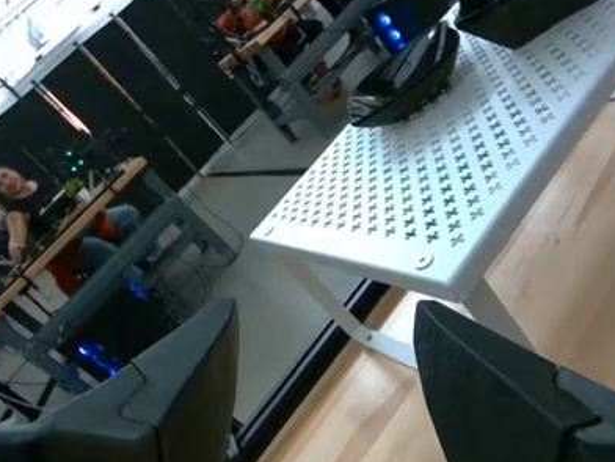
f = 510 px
Camera distance of the spot at pixel (105, 366) (m)? No need to be exact. Number only. 2.7
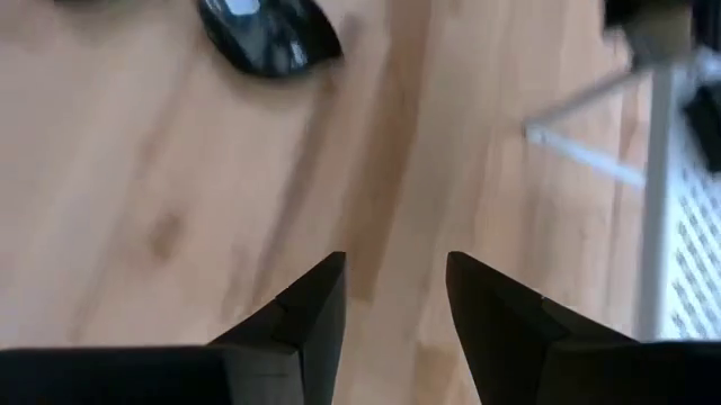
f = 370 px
Camera distance of the spot at pixel (201, 116) (m)? No need to be exact. Number only. 0.3
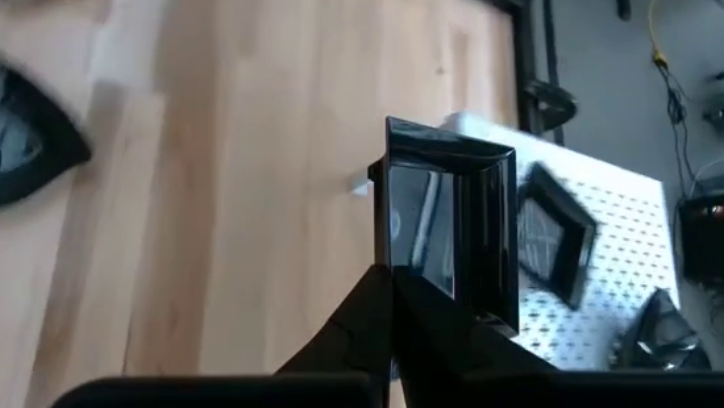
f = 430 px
Camera distance of the spot at pixel (628, 321) (m)? No need to be exact. Number only. 0.3
